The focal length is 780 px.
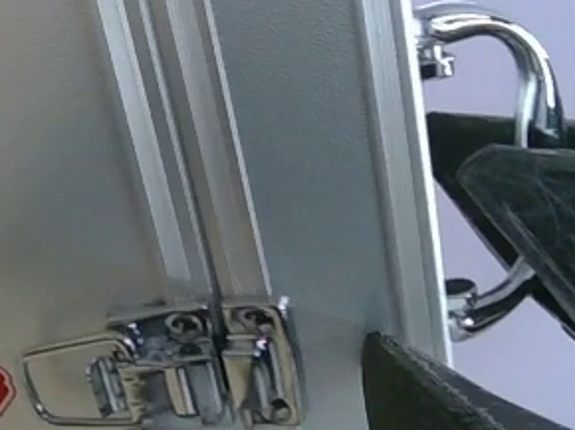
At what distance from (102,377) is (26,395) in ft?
0.077

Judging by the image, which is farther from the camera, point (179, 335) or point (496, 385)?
point (496, 385)

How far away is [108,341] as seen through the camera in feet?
0.500

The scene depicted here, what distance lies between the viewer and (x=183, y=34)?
13.1 centimetres

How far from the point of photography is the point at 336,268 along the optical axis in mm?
149

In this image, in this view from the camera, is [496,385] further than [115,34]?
Yes

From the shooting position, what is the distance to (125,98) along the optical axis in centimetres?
13.5

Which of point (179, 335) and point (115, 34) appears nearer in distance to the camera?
point (115, 34)

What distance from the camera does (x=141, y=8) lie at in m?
0.129

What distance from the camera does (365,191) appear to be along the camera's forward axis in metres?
0.143

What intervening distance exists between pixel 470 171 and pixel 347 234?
3.04 inches

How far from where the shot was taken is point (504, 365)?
0.757 meters

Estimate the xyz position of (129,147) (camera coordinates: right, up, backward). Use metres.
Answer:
(-0.029, 0.012, -0.139)

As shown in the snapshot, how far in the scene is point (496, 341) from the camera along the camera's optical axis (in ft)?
2.481

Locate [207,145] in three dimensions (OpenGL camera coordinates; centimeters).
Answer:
(-1.5, 1.3, -14.0)

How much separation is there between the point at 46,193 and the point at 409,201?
68mm

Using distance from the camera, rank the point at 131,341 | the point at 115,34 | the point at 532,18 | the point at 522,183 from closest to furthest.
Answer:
the point at 115,34 < the point at 131,341 < the point at 522,183 < the point at 532,18

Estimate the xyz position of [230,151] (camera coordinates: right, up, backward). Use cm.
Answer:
(-1.0, 1.1, -14.0)

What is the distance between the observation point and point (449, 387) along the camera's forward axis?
0.386 feet

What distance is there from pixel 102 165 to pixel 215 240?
2.6cm

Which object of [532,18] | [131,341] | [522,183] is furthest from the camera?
[532,18]

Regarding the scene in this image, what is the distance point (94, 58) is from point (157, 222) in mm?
33
